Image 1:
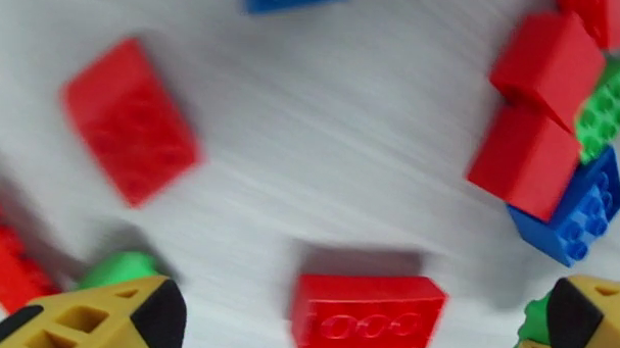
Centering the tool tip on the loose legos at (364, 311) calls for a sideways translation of 0.4 cm right.
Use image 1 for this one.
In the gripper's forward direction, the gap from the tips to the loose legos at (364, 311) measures 4.8 cm.
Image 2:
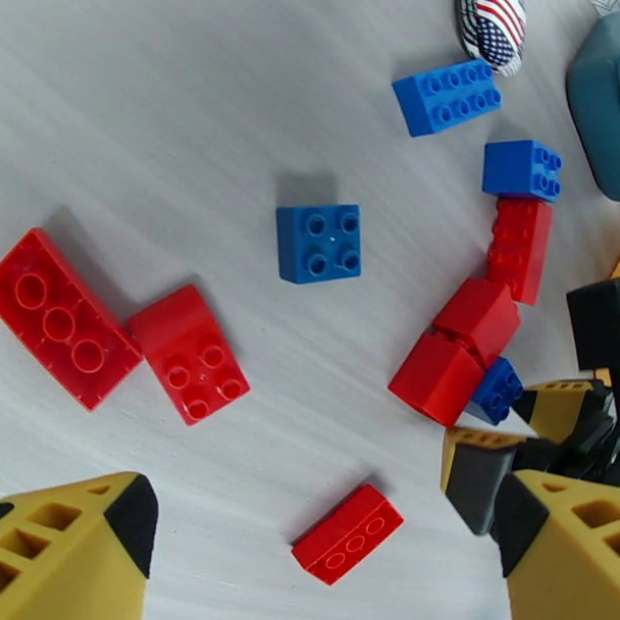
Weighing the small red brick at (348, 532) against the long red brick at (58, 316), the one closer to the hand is the long red brick.
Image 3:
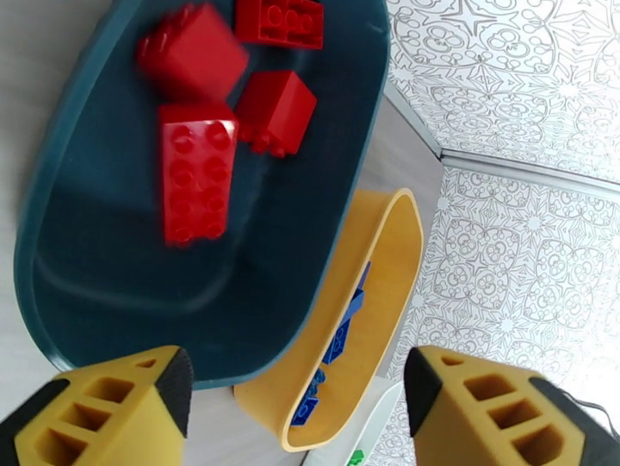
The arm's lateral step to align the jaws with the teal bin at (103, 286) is 9.2 cm left.
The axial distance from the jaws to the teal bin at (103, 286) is 6.5 cm.
